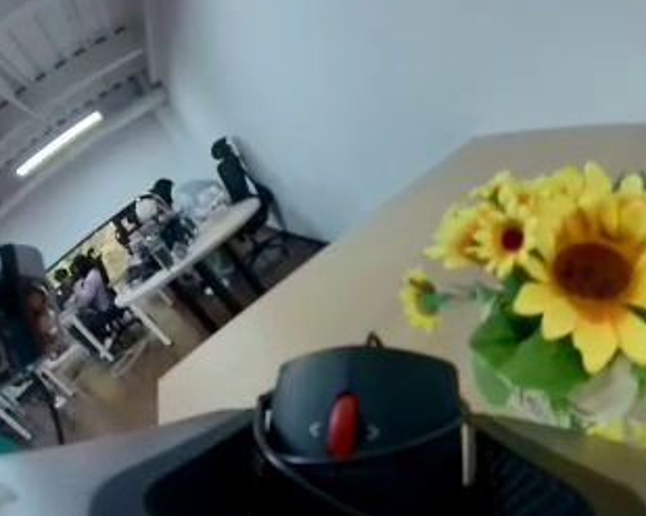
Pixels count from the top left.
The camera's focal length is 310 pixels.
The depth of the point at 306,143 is 1.74 meters.
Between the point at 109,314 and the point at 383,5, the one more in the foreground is the point at 383,5.
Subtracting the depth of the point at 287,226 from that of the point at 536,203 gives -3.06 meters.
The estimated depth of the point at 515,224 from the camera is 0.13 meters.
